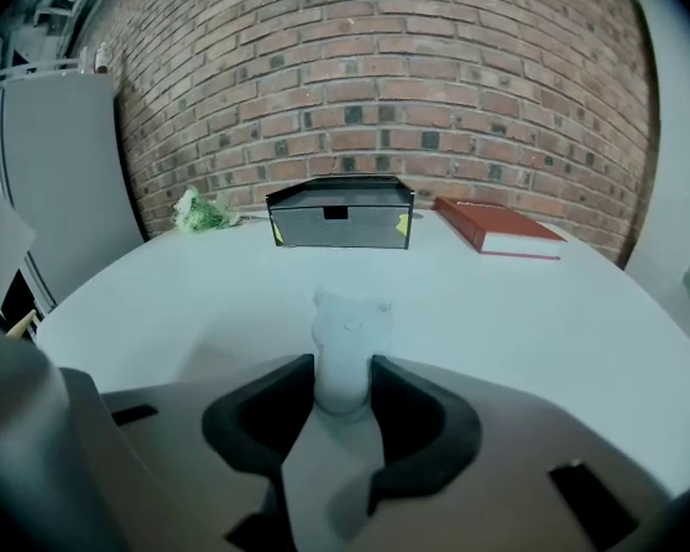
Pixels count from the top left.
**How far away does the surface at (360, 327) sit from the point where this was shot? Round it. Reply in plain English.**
About 0.11 metres from the camera.

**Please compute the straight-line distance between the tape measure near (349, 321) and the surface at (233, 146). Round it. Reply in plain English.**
I get 0.60 metres.

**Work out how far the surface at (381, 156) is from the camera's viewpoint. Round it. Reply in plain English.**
About 0.39 metres.

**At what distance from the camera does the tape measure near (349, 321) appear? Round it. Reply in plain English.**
Estimated at 0.12 metres.

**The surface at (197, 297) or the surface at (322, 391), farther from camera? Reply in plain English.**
The surface at (197, 297), by depth.

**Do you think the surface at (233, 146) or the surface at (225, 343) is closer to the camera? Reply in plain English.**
The surface at (225, 343) sits closer.

